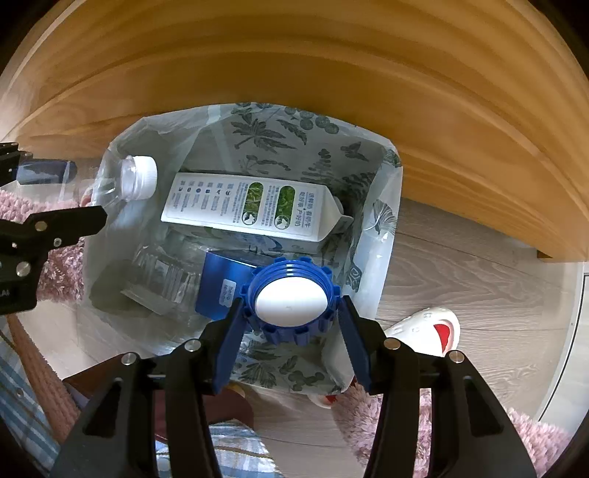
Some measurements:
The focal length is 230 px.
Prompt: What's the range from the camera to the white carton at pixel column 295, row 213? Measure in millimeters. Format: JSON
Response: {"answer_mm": 248}

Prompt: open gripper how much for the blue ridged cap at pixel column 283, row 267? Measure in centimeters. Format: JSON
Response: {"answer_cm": 5}

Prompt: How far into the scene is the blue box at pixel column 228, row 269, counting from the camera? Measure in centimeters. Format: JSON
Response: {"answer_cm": 19}

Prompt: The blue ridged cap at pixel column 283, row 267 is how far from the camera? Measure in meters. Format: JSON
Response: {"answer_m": 0.13}

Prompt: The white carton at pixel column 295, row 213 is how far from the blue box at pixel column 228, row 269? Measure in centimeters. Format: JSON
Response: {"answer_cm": 10}

